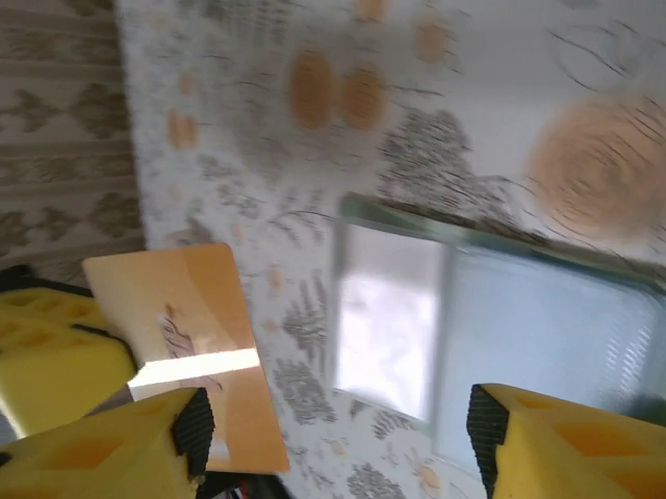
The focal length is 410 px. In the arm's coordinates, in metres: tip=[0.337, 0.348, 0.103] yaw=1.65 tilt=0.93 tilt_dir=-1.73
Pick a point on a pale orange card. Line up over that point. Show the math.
Pale orange card: at (172, 301)
Spot straight below the gripper: (521, 314)
Offset right in the image ≈ -0.058 m
Offset up in the image ≈ 0.012 m
Image right, in the arm's axes = (cos(yaw), sin(yaw)) = (cos(1.65), sin(1.65)) = (-0.079, 0.997)
Image up, in the arm's axes = (-sin(yaw), cos(yaw)) = (-0.997, -0.079)
Move = offset right · image right + offset up · image up = -0.058 · (-0.079, 0.997) + 0.012 · (-0.997, -0.079) = (-0.007, -0.059) m
New position = tip + move = (0.337, 0.348) + (-0.007, -0.059) = (0.330, 0.289) m
Length of the move = √((-0.007)² + (-0.059)²) = 0.059 m
Lined up to begin with (within 0.02 m)? 0.059 ≥ 0.02, so no
